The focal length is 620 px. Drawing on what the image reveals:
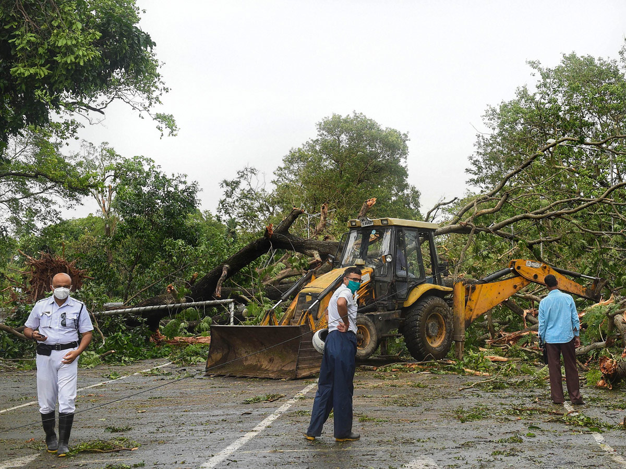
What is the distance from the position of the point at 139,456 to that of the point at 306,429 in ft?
5.93

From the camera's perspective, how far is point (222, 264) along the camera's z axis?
15523 mm

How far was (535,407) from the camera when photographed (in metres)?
7.63

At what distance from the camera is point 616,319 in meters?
10.3

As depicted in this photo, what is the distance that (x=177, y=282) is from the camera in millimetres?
16734

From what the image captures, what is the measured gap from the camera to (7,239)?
2417 cm

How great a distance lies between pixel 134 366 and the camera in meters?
13.2

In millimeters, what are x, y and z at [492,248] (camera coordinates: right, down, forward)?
(4113, 316, 14086)

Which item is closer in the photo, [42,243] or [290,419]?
[290,419]

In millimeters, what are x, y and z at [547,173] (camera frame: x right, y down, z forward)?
(6203, -1621, 16281)

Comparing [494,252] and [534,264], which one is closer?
[534,264]

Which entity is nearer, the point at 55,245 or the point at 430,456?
the point at 430,456

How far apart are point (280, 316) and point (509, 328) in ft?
18.9

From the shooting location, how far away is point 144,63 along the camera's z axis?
19.2 meters

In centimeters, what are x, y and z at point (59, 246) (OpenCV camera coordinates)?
(-1100, 53, 2673)

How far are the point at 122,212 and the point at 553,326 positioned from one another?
19.1 m

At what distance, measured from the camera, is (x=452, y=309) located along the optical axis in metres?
13.1

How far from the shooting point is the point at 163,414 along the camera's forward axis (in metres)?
7.64

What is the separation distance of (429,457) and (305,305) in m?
5.94

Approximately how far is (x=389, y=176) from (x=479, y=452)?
3704cm

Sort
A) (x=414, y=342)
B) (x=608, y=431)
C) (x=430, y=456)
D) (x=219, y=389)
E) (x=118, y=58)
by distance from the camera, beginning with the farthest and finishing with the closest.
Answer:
(x=118, y=58) → (x=414, y=342) → (x=219, y=389) → (x=608, y=431) → (x=430, y=456)

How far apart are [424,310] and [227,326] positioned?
12.4ft

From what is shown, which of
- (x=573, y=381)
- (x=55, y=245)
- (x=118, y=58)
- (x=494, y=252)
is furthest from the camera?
(x=55, y=245)
